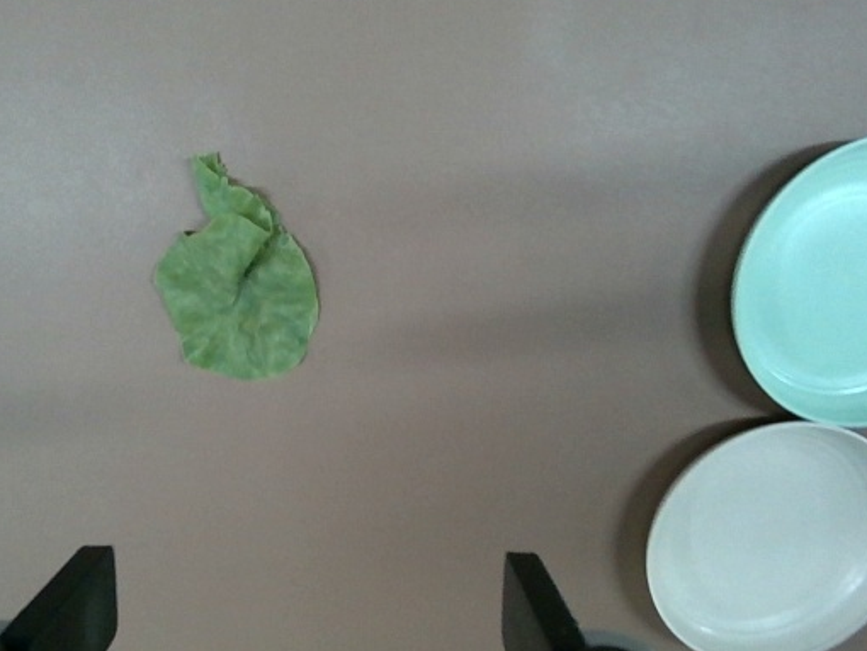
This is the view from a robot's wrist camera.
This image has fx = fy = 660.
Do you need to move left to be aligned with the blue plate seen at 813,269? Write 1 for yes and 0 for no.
0
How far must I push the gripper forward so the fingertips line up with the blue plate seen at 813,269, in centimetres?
29.2 cm.
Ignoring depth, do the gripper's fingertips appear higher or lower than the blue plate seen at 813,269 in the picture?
Lower.
